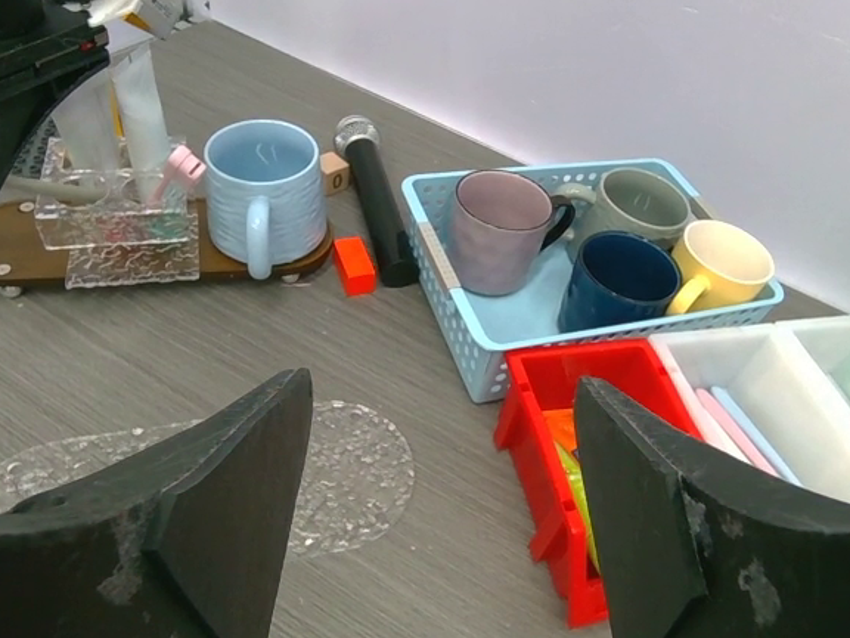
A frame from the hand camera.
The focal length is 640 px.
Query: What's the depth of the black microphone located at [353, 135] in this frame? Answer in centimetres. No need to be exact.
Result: 68 centimetres
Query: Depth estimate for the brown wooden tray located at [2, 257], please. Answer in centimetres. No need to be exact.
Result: 51 centimetres
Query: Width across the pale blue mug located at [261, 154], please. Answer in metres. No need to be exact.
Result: 0.09 metres
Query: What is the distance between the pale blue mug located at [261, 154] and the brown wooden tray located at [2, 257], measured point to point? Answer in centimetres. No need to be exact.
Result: 22 centimetres
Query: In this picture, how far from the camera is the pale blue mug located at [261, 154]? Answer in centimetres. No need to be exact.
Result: 56 centimetres
